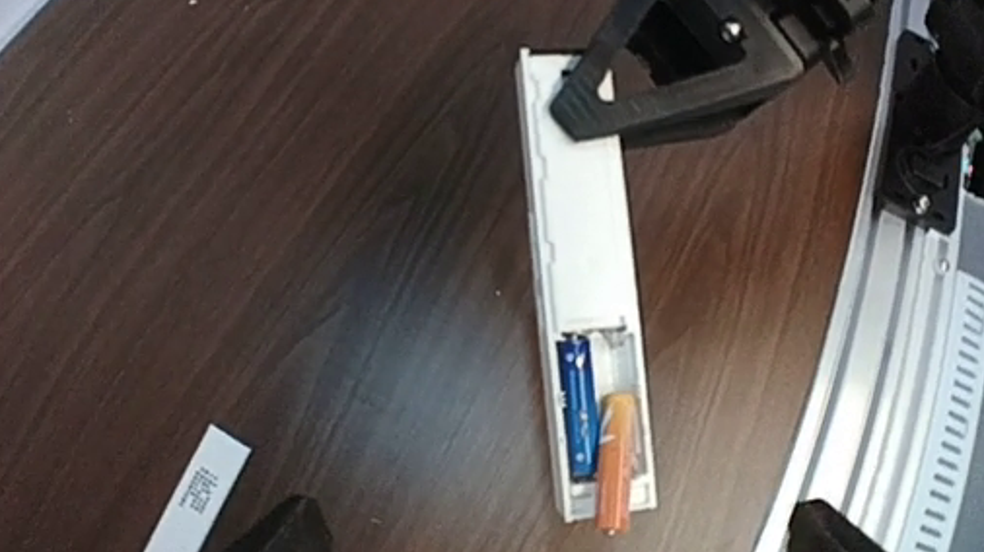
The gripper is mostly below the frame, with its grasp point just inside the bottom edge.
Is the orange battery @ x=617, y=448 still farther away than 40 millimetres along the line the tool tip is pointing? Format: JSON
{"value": true}

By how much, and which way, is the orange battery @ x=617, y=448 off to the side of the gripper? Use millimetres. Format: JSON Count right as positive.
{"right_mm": 18}

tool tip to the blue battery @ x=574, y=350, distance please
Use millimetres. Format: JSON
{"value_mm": 101}

